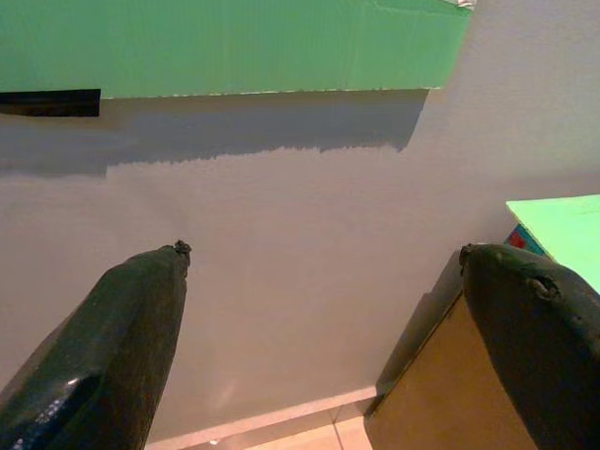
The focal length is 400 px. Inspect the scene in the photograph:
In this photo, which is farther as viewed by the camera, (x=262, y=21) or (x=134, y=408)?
(x=262, y=21)

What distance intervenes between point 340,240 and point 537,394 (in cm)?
33.6

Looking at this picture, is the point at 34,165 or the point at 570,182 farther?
the point at 570,182

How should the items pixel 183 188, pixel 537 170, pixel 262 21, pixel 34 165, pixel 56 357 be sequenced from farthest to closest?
pixel 537 170
pixel 183 188
pixel 34 165
pixel 262 21
pixel 56 357

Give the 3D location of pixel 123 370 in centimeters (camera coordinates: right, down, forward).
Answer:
(-2.8, 2.3, 6.3)

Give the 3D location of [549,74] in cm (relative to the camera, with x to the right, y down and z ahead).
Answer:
(21.1, -12.7, 33.1)

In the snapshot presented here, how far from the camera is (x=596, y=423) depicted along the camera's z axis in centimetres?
6.3

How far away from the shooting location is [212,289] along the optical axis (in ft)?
1.317

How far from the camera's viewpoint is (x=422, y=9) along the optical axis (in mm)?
241

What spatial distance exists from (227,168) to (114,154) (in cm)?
7.8

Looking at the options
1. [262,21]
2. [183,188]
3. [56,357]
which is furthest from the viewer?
[183,188]

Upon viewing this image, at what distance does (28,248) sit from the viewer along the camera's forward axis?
0.973 ft

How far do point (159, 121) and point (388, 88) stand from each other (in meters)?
0.158

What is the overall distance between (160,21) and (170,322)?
17.8cm

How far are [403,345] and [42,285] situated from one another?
1.794 feet

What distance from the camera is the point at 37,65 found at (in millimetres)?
200

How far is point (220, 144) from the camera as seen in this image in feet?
0.931

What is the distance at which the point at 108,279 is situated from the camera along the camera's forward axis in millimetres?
75

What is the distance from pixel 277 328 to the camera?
49.8cm

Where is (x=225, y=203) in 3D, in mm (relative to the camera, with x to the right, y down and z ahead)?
(-61, -18, 325)

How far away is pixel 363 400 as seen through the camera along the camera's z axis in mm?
794

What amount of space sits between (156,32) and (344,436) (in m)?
0.826

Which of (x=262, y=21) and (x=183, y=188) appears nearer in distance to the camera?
(x=262, y=21)
